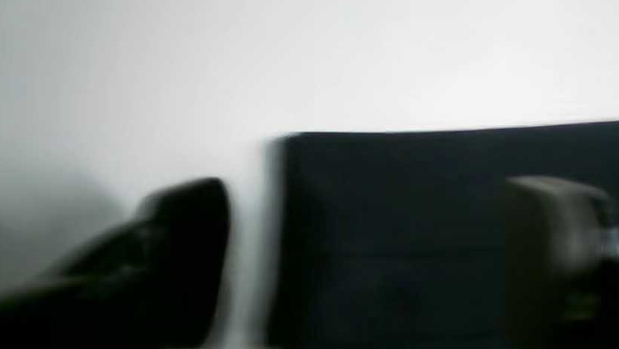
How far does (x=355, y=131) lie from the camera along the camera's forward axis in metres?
0.224

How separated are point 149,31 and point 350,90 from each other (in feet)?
0.396

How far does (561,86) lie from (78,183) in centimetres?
27.4

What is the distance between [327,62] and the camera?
0.772ft

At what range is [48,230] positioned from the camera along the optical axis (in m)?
0.248

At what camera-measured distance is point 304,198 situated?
219 millimetres

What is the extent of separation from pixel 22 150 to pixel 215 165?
0.117 metres

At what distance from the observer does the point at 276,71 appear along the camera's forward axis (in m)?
0.239

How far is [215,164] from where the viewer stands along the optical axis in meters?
0.233

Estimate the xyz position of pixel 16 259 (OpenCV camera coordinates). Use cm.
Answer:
(-16.2, 4.9, 24.9)

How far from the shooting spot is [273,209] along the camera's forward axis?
223 mm

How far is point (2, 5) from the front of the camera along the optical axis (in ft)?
0.915

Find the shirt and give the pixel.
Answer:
[407, 233]

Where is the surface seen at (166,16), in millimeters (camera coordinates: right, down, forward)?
(-80, -89, 254)

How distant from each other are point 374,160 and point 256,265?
84mm
